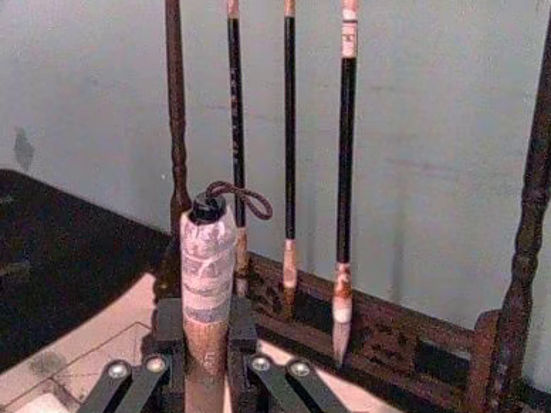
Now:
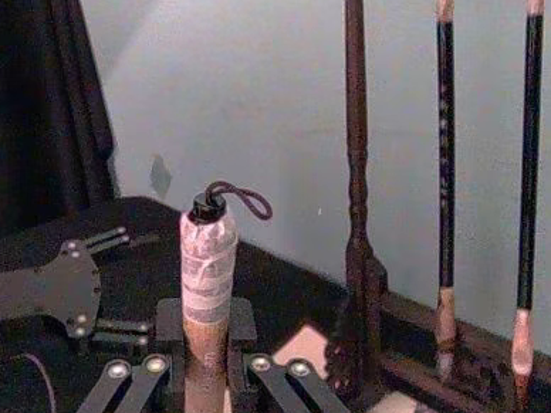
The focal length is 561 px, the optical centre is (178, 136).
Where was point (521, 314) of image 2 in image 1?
[288, 242]
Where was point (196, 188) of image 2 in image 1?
[57, 160]
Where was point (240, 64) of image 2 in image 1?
[94, 45]
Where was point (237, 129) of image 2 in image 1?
[93, 105]
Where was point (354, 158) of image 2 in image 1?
[174, 127]
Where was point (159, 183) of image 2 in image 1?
[23, 156]
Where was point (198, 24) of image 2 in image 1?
[56, 7]
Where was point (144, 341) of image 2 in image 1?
out of view
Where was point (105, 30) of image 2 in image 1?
out of view
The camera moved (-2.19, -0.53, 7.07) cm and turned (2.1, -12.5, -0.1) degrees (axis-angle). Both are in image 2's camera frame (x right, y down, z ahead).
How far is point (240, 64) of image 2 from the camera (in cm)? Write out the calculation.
Match in image 1: (94, 45)
Lens distortion: small
Corrected for the turn = (94, 45) rotated by (-2.1, 12.5, 0.1) degrees = (217, 67)
Shift in x = 217 − 240 = -23 px
Pixels from centre = 217 − 178 = 39 px
Depth = (focal length × move right − pixels from centre × move ahead) ÷ shift = (561 × (-2.19) − 39 × 7.07) ÷ (-23) = (-1228.59 − 275.73) ÷ (-23) = -1504.32 ÷ (-23) = 65.4 cm
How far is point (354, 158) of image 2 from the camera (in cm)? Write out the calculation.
Match in image 1: (174, 127)
Lens distortion: small
Corrected for the turn = (174, 127) rotated by (-2.1, 12.5, 0.1) degrees = (298, 148)
Shift in x = 298 − 354 = -56 px
Pixels from centre = 298 − 178 = 120 px
Depth = (focal length × move right − pixels from centre × move ahead) ÷ shift = (561 × (-2.19) − 120 × 7.07) ÷ (-56) = (-1228.59 − 848.4) ÷ (-56) = -2076.99 ÷ (-56) = 37.1 cm
